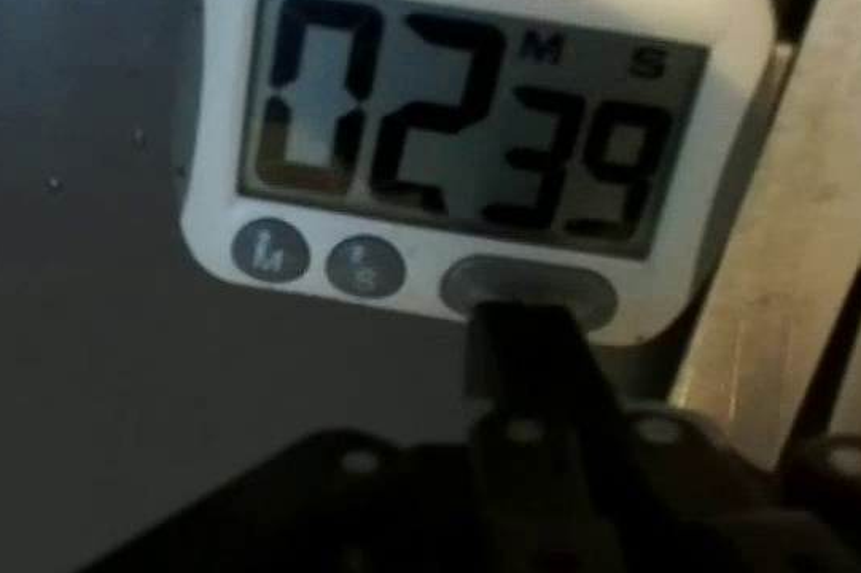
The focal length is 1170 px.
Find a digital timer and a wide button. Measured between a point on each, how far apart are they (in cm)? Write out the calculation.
Digital timer: at (476, 83), depth ≈ 16.7 cm
Wide button: at (490, 277), depth ≈ 17.8 cm
Offset across the image ≈ 2.8 cm
Depth offset = 17.8 - 16.7 = 1.1 cm
Total distance = sqrt(offset across the image^2 + depth offset^2) = sqrt(2.8^2 + 1.1^2) = 3.0 cm
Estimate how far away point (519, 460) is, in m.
0.12
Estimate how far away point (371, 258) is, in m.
0.18
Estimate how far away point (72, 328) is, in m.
0.22
